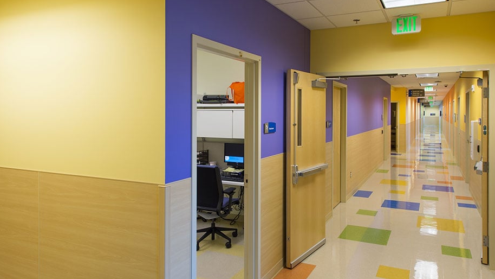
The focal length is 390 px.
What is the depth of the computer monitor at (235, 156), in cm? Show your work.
Edge pixels: (236, 143), (236, 168)
Physical size ≈ 36.5 cm
Size in the image = 168 − 143 = 25 px
Distance from the camera = focal length × physical size ÷ size in the image = 390 × 36.5 ÷ 25 = 569.4 cm
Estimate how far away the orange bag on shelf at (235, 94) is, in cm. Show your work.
Edge pixels: (236, 81), (236, 103)
Physical size ≈ 30.1 cm
Size in the image = 103 − 81 = 22 px
Distance from the camera = focal length × physical size ÷ size in the image = 390 × 30.1 ÷ 22 = 533.6 cm
